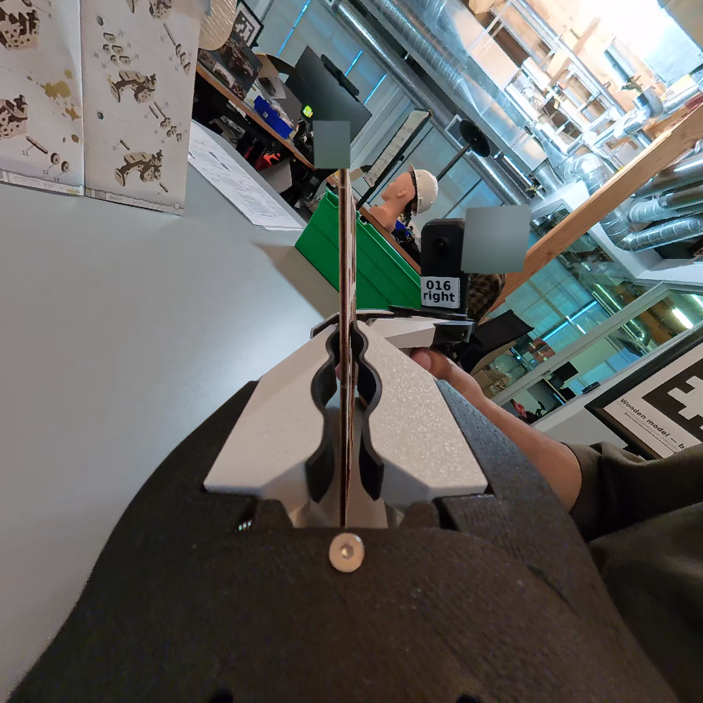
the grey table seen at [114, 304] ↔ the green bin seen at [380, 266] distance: 0.36 metres.
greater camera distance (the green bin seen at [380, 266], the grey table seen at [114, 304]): The green bin.
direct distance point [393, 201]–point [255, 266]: 1.59 metres.
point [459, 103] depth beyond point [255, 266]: 4.16 metres.
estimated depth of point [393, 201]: 1.69 metres.
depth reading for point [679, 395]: 0.61 metres.
